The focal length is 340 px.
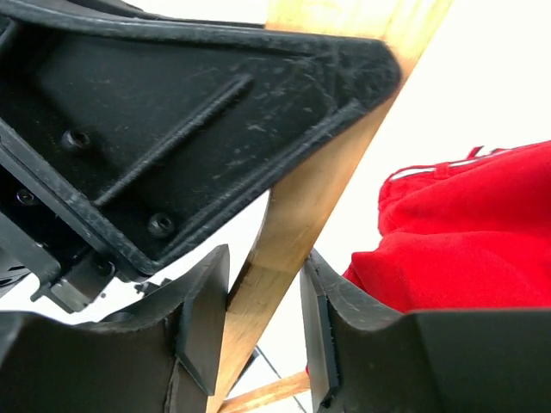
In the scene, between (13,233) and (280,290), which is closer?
(13,233)

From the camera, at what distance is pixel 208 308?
10.2 cm

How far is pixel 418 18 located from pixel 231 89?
1.98 inches

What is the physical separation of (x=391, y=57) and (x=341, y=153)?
0.099 feet

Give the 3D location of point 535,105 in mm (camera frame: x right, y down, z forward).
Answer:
(292, -117, 379)

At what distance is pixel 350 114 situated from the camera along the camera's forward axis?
0.086 metres

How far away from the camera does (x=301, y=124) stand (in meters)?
0.089

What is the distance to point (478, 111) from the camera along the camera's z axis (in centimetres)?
42.2

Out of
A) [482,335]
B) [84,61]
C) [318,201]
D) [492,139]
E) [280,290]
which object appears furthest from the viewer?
[492,139]

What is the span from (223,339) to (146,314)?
0.079 m

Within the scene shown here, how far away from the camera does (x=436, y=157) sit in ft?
1.399

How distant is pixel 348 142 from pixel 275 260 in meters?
0.051

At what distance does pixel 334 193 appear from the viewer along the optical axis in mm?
111

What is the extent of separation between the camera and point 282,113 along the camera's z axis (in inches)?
3.48

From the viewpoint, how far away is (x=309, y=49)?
0.267 ft

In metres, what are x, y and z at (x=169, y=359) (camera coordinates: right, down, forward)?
(-0.022, 0.031, 0.070)

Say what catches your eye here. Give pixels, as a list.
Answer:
- trousers [465, 233]

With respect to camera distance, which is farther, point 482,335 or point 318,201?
point 318,201
